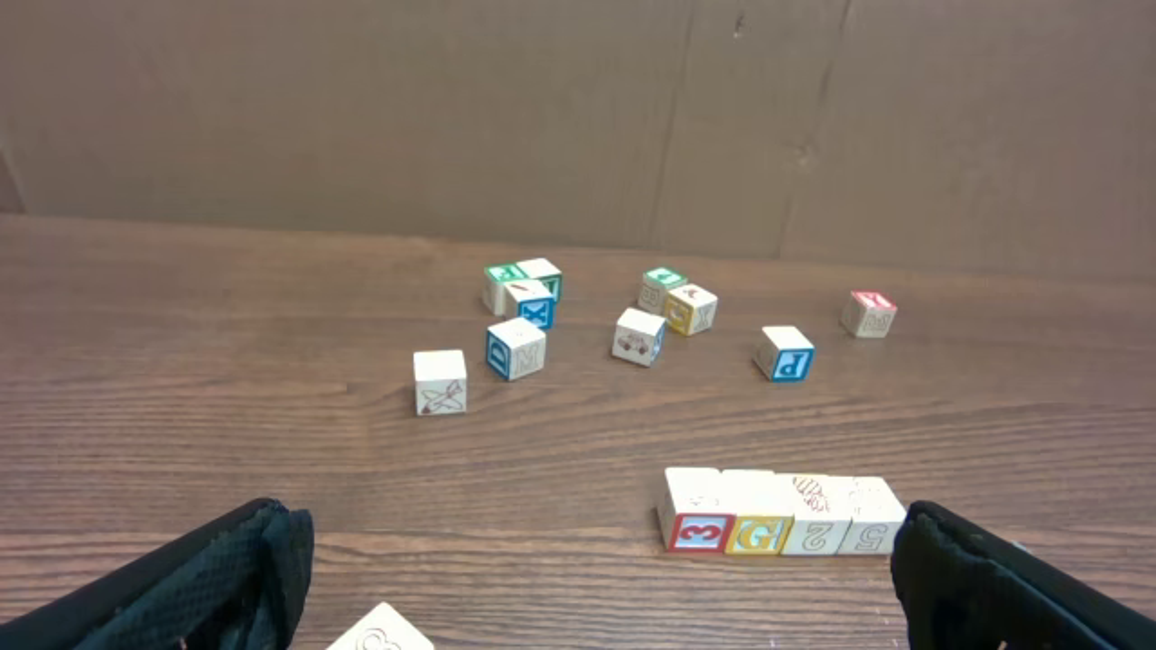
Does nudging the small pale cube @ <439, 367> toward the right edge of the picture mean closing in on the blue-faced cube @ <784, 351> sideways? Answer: yes
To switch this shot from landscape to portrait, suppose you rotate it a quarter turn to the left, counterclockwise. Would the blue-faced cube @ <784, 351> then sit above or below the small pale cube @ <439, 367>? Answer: above
